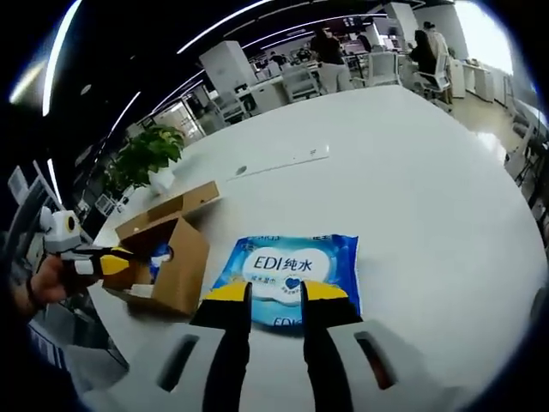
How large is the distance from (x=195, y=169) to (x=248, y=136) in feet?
0.86

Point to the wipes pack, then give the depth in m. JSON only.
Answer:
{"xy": [292, 269], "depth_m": 0.194}

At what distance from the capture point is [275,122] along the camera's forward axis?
0.70 meters

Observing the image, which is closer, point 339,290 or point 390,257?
point 339,290

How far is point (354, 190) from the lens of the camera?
0.29 meters

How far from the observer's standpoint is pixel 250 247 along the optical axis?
0.25 meters

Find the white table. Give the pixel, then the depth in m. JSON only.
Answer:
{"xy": [412, 197], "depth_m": 0.228}

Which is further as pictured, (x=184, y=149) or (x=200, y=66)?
(x=200, y=66)

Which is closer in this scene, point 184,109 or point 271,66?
point 271,66

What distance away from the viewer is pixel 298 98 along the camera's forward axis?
8.579 feet

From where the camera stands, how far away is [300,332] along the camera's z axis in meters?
0.17

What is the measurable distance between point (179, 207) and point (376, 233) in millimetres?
468

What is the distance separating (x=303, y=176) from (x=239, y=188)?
0.16 meters

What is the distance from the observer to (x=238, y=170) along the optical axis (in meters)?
0.52

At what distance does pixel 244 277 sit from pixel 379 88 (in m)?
0.93

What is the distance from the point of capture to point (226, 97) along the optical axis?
2.95m

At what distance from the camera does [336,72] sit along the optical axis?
6.113ft

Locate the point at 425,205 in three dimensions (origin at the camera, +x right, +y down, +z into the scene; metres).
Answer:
(0.230, 0.004, 0.208)

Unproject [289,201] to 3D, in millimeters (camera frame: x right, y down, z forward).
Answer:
(27, -3, 337)
